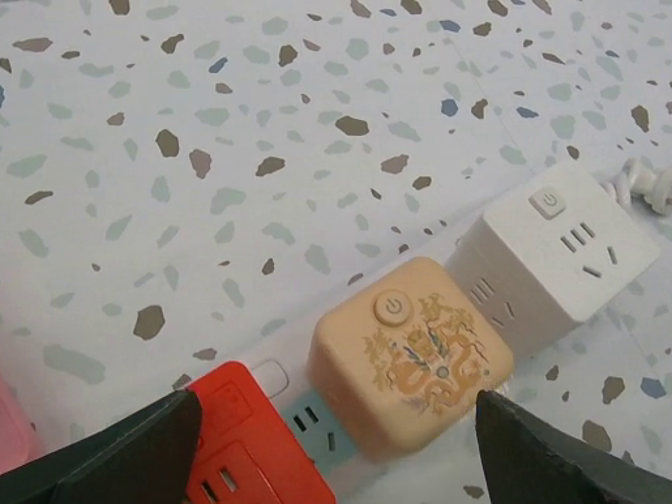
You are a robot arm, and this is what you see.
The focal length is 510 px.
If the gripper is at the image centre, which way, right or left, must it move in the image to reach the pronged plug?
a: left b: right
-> b
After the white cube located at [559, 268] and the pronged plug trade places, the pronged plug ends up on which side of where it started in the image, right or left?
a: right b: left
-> b
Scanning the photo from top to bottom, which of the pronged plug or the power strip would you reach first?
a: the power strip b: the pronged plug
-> b
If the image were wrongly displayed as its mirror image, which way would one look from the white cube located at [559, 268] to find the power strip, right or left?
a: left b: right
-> b
